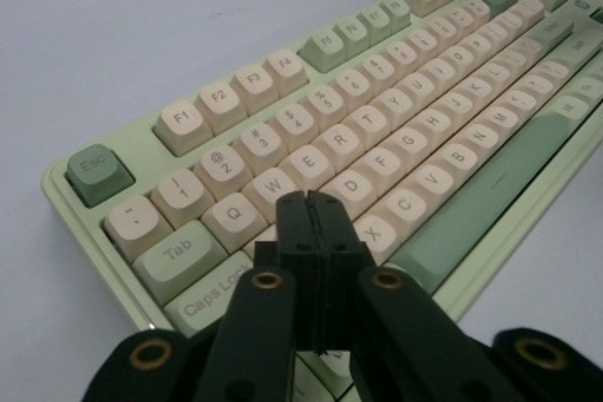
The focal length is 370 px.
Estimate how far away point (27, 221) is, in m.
0.160
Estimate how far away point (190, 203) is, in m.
0.129
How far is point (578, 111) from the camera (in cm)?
17.5
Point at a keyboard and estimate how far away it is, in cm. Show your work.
Position in the image: (434, 111)
Endpoints: (42, 183), (594, 148)
Apparent size = √((594 − 42)² + (183 − 148)²) = 553 px
Real size ≈ 24.5 cm
Depth = focal length × real size / apparent size = 370 × 24.5 / 553 = 16.4 cm
